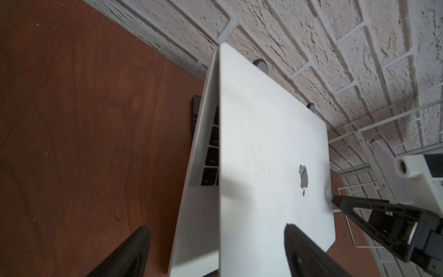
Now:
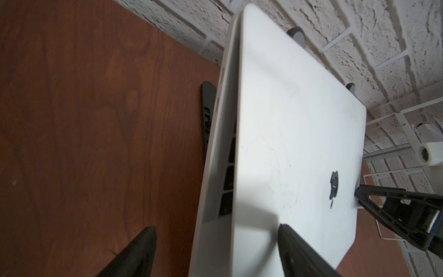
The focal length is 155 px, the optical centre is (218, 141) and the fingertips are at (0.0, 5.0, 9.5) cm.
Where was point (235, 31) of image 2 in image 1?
[214, 61]
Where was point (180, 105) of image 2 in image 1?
[174, 111]
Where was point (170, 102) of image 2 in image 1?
[166, 108]
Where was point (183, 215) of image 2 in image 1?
[172, 197]
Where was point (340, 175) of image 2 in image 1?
[308, 171]
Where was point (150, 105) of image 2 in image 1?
[150, 109]
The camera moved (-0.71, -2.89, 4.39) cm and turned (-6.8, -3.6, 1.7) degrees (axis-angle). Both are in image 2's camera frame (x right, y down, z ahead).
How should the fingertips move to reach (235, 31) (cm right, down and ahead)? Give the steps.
Same point in image 1: (214, 61)
Lens distortion: small
Corrected for the turn = (214, 61) rotated by (6.8, 3.6, -1.7) degrees = (221, 36)
Shift in x = 221 - 235 = -14 px
Pixels from centre = 221 - 218 = 3 px
Depth = (focal length * move right - pixels from centre * move ahead) / shift = (155 * (-0.71) - 3 * 4.39) / (-14) = (-110.05 - 13.17) / (-14) = -123.22 / (-14) = 8.8 cm
Right of the camera: about 1.0 cm
Down from the camera: about -5.8 cm
Offset = (right, down, depth) - fingertips = (1.0, -5.8, 8.8) - (0.0, 5.0, 9.5) = (1.0, -10.8, -0.7) cm
Between the fingers? no
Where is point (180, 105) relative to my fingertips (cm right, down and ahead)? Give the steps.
Same point in image 1: (174, 111)
Lens distortion: small
Corrected for the turn = (174, 111) rotated by (6.8, 3.6, -1.7) degrees = (182, 93)
Shift in y = 93 - 105 = -12 px
Pixels from centre = 93 - 141 = -48 px
Depth = (focal length * move down - pixels from centre * move ahead) / shift = (155 * (-2.89) - (-48) * 4.39) / (-12) = (-447.95 - (-210.72)) / (-12) = -237.23 / (-12) = 19.8 cm
Right of the camera: about -4.8 cm
Down from the camera: about -4.4 cm
Offset = (right, down, depth) - fingertips = (-4.8, -4.4, 19.8) - (0.0, 5.0, 9.5) = (-4.8, -9.4, 10.3) cm
Between the fingers? no
